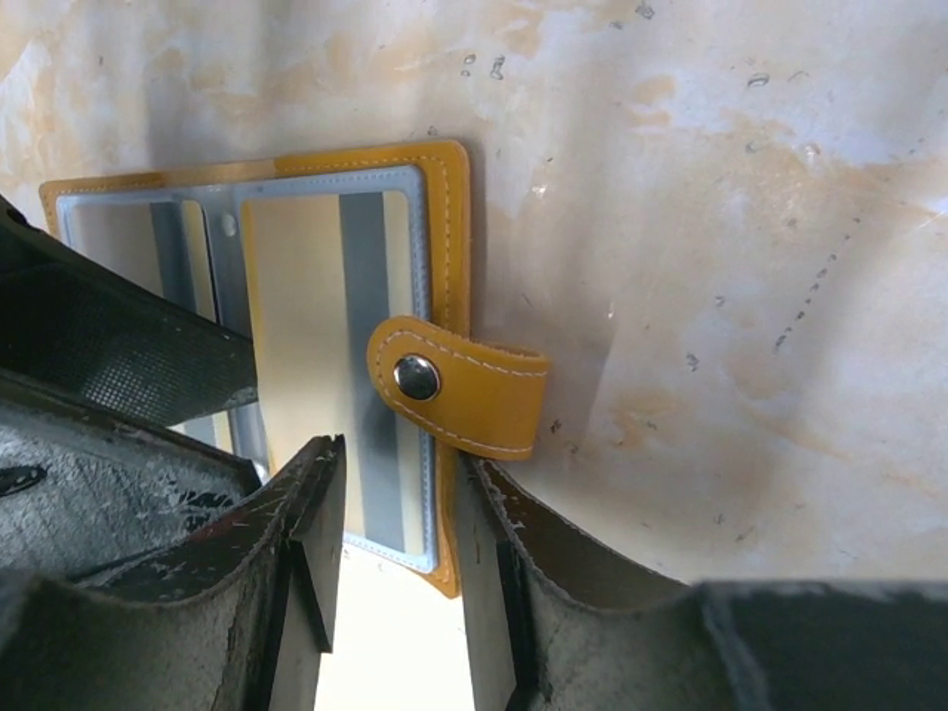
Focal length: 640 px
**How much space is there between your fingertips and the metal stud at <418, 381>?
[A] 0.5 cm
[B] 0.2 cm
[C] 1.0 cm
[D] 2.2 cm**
D

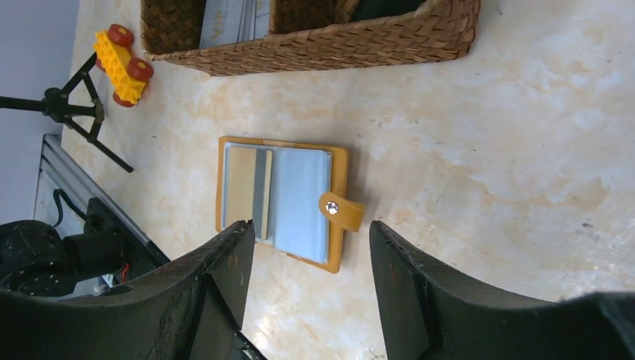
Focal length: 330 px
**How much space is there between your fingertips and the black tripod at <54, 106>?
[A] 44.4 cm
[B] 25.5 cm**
A

